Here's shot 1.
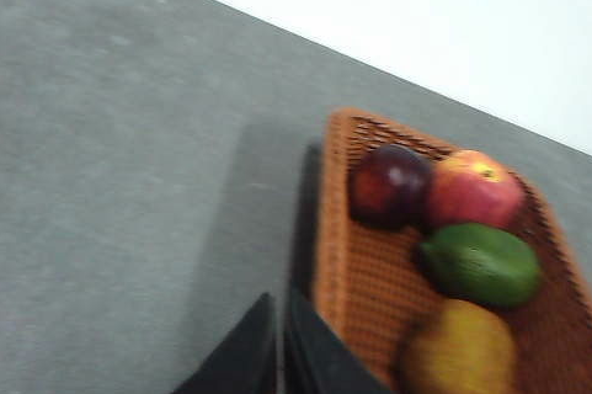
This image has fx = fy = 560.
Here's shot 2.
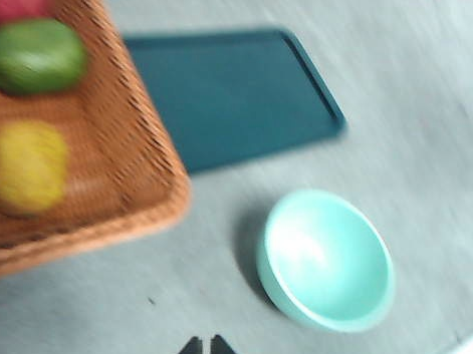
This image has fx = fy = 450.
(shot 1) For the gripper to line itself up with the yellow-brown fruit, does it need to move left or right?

right

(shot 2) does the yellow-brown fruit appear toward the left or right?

left

